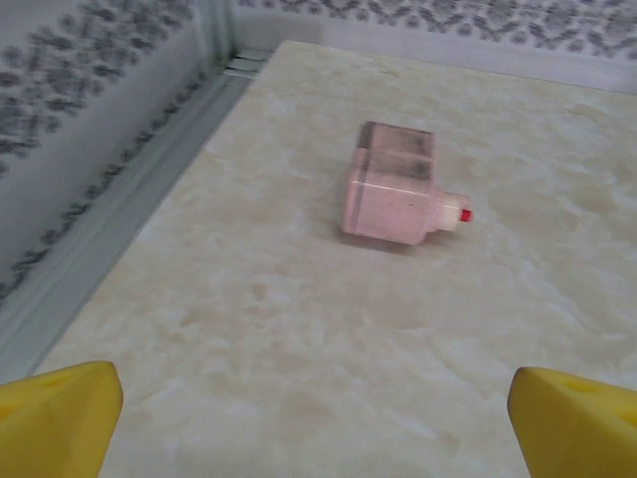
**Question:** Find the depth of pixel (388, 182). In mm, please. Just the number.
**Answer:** 262

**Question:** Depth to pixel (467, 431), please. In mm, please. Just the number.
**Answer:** 216

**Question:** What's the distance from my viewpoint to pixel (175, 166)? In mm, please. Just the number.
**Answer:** 369

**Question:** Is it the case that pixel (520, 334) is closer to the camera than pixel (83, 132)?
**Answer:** Yes

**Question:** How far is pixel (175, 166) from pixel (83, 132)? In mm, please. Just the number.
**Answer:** 87

